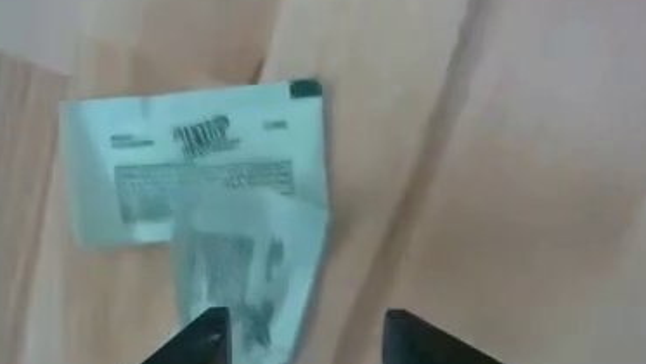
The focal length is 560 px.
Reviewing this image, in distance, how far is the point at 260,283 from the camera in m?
0.134

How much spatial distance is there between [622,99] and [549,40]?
0.020 m

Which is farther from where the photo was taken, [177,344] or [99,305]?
[99,305]

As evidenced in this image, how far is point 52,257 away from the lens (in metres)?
0.136

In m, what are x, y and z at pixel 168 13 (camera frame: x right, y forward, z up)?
(-0.034, 0.125, 0.037)

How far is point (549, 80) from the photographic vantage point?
0.125 m

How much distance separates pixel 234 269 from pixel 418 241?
0.143ft

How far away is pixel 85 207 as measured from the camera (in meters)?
0.133

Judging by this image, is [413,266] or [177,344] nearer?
[177,344]

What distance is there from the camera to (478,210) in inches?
5.11

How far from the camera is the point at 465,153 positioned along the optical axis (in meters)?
0.128

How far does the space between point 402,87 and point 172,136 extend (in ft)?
0.172

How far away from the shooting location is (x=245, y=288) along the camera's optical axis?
134 mm

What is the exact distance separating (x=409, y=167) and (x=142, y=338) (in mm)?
80

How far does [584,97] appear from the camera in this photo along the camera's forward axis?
0.125 metres

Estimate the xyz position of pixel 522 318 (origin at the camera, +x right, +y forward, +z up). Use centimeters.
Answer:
(4.6, 13.4, -3.2)
